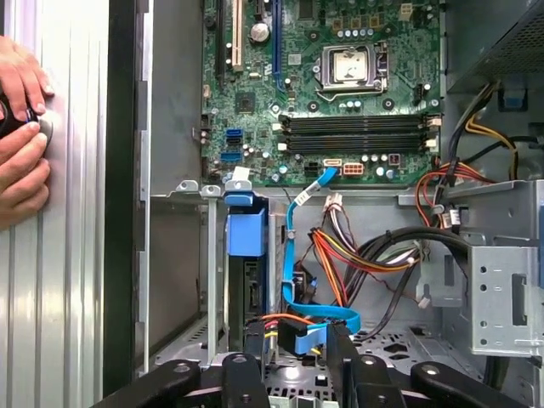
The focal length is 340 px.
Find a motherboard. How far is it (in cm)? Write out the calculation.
Pixel: (316, 85)
Endpoints: (203, 93), (439, 93)
Span in pixels = 439 − 203 = 236 px
Real span ≈ 24.5 cm
Distance from the camera = focal length × real span ÷ span in pixels = 340 × 24.5 ÷ 236 = 35.3 cm
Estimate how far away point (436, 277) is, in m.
0.290
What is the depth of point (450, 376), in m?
0.099
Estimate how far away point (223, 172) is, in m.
0.364
